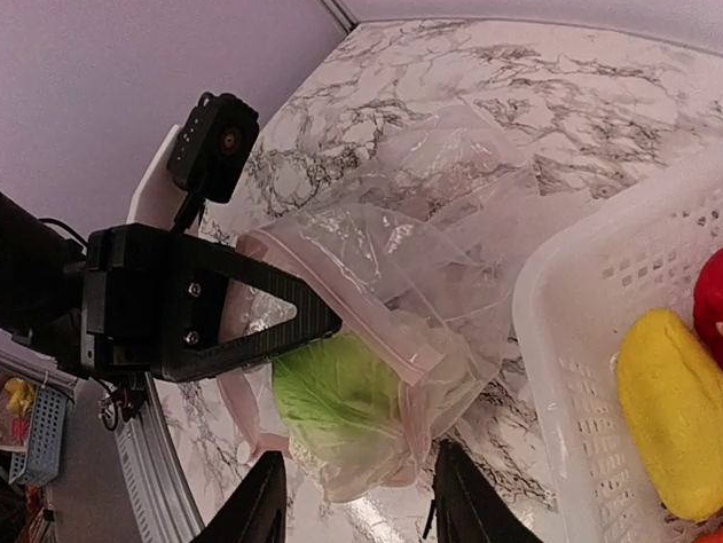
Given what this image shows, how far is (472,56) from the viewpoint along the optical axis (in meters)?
0.435

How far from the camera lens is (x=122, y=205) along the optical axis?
65.1 cm

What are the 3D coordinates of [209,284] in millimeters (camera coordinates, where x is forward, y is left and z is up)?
(164, 67, -6)

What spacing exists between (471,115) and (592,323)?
28.5 centimetres

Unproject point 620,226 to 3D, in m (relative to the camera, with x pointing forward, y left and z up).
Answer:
(0.155, -0.119, 0.020)

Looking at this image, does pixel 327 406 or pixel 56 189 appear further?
pixel 56 189

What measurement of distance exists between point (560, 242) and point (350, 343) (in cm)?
10.7

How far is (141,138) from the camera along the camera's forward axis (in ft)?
2.040

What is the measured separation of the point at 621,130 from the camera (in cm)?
28.0

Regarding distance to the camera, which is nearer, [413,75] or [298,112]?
[413,75]

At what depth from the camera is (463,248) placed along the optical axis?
1.072 ft

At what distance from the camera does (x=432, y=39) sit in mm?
504

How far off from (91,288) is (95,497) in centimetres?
61.0

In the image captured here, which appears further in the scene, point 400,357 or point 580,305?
point 580,305

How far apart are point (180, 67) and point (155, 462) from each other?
0.656 meters

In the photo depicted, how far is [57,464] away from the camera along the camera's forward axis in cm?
60.5

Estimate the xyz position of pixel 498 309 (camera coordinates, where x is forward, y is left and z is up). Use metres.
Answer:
(0.284, -0.103, -0.029)

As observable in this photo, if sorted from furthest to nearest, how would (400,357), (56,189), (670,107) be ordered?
(56,189) > (670,107) > (400,357)

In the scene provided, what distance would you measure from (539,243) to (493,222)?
46mm

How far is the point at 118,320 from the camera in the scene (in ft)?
0.471

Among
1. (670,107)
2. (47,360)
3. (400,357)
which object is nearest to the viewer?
(400,357)

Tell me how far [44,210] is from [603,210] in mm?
807

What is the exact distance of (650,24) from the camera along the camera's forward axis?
0.956 ft
